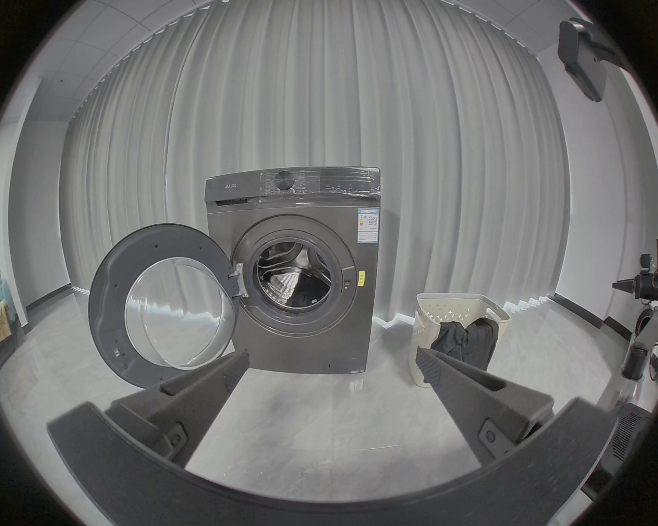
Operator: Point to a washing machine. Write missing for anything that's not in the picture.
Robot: (301, 268)
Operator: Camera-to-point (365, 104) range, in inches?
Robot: ~29.4 inches
